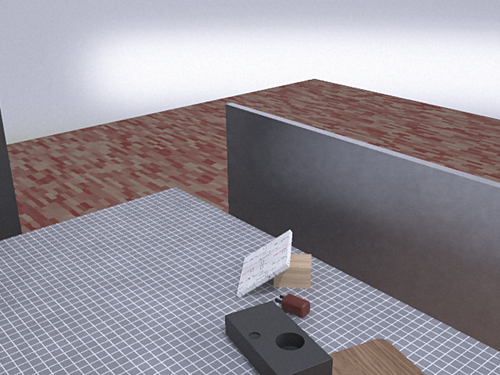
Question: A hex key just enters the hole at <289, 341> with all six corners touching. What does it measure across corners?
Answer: About 1.6 inches.

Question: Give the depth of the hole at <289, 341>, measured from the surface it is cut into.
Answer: About 0.9 inches.

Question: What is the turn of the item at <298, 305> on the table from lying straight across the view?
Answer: About 39°.

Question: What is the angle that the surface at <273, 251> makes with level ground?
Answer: About 37°.

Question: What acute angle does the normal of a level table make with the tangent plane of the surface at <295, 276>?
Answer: About 0°.

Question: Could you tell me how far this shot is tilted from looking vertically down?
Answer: About 67°.

